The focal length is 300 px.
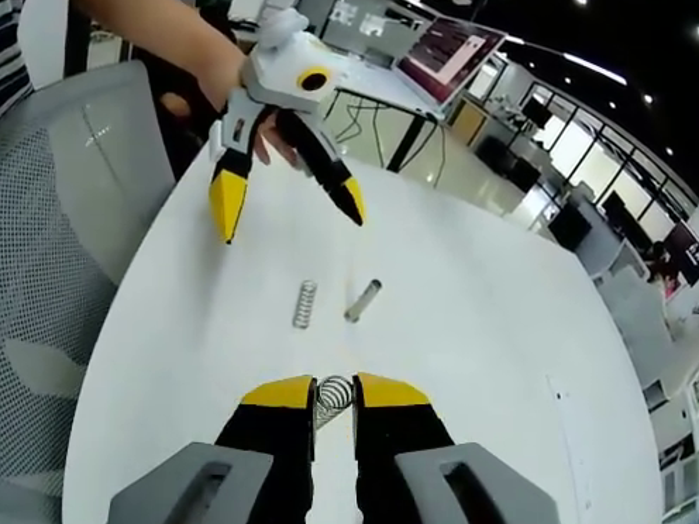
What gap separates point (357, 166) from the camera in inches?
22.40

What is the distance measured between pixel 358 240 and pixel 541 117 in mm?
4757

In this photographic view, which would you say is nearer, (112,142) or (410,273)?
(112,142)

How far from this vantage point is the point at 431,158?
3.372m

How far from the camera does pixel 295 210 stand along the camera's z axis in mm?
395

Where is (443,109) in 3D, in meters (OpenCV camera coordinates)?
(0.198, -0.309, 0.535)

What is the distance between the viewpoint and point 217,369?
0.214m

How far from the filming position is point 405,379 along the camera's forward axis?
0.283 meters

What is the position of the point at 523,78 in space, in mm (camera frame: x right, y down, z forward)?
(3490, -3482, 4278)

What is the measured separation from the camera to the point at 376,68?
70.4 centimetres

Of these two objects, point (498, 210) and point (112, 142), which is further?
point (498, 210)

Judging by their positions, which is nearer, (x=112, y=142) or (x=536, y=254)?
(x=112, y=142)

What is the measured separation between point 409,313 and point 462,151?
15.438 ft

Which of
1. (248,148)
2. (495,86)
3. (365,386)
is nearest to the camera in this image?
(365,386)

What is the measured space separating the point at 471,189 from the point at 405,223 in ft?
10.168

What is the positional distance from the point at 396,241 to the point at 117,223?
0.370 m

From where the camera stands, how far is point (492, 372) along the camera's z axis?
0.337 metres

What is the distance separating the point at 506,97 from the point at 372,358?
6035 mm

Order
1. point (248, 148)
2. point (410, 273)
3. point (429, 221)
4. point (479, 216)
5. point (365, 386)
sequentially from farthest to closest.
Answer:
point (479, 216) → point (429, 221) → point (410, 273) → point (248, 148) → point (365, 386)

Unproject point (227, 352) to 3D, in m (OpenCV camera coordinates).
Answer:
(-0.100, 0.077, 0.228)

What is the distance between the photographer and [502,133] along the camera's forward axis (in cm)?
412.8

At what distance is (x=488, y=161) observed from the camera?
433.2 cm

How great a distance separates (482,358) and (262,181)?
392 millimetres
